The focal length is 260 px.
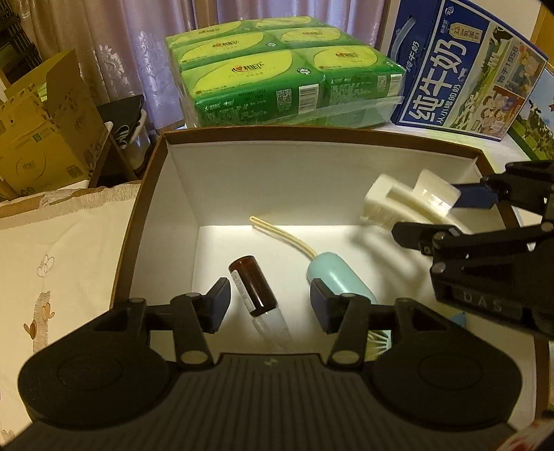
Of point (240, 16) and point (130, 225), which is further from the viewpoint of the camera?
point (240, 16)

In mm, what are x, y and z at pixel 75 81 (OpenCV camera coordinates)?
(-637, -446, 565)

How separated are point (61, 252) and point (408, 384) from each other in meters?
0.763

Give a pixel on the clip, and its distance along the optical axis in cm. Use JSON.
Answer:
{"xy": [398, 205], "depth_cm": 16.0}

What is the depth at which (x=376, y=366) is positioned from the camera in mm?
53

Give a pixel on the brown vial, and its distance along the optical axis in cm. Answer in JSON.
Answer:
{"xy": [255, 288], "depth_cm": 19.0}

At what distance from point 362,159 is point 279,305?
13.2 centimetres

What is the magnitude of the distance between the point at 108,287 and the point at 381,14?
5.106 ft

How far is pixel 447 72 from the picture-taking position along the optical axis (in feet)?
0.804

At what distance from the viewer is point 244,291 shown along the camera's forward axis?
192 mm

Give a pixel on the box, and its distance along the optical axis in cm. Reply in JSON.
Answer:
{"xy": [163, 194], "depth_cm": 15.0}

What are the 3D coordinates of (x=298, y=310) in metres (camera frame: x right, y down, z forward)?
(0.023, 0.076, 0.205)

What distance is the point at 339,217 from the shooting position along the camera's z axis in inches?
9.13

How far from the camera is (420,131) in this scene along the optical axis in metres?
0.336

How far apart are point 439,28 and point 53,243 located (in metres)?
0.926

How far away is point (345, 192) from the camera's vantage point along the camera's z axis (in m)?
0.200

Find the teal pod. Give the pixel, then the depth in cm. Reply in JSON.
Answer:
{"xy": [338, 276], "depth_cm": 19.4}

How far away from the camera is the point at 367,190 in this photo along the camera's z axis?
0.197 m

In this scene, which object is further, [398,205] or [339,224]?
[339,224]

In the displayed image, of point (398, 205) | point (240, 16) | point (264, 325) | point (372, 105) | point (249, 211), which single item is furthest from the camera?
point (240, 16)

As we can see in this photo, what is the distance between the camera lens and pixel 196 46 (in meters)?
0.265
